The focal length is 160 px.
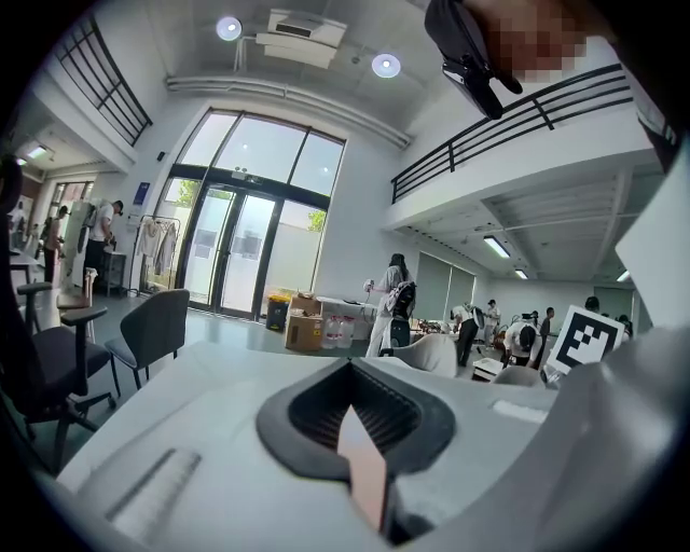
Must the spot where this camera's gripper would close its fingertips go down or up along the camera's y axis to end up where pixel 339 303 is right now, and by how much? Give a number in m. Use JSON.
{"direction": "down", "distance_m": 0.316}

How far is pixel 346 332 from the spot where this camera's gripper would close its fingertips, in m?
2.452

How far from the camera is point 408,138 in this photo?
2.877 m

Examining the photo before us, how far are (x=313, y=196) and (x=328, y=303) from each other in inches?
80.80

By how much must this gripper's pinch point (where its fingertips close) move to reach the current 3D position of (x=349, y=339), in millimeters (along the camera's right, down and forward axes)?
(45, 883, 2340)

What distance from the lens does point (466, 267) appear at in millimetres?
4288

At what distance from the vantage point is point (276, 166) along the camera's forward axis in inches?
105.55

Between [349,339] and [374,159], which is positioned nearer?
[349,339]

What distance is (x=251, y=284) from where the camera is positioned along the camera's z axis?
8.676ft

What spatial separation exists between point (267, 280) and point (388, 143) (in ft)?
13.228

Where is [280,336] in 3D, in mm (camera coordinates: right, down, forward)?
(-994, 884, 2312)

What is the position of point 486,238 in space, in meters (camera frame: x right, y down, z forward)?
(2.384, -0.682, 2.242)

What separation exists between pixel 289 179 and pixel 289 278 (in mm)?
1911

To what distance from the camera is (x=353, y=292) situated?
9.964ft

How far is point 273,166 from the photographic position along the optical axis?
2660mm

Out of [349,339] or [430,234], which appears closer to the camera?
[349,339]

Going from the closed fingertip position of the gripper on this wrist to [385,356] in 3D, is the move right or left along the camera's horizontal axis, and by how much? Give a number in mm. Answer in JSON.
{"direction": "right", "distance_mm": 252}

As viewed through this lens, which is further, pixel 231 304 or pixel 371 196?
pixel 371 196

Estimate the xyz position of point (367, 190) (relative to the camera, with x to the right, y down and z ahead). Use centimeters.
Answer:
(42.3, -181.6, 309.8)

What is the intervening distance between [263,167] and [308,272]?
224.6 cm

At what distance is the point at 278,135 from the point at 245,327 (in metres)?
3.811

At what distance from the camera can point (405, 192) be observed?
291.3 centimetres

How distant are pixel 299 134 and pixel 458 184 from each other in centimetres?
330.7

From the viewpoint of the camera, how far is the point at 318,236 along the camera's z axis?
303.6cm

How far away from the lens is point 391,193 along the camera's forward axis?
3283mm
